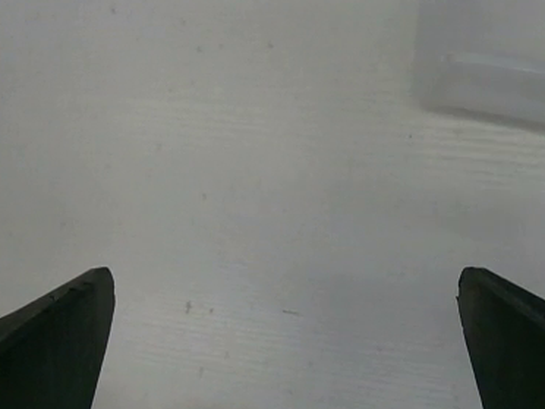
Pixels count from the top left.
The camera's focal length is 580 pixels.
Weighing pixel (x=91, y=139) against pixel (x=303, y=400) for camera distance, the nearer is pixel (x=303, y=400).
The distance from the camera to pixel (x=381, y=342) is 306 mm.
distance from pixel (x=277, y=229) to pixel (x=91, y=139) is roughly 139 mm
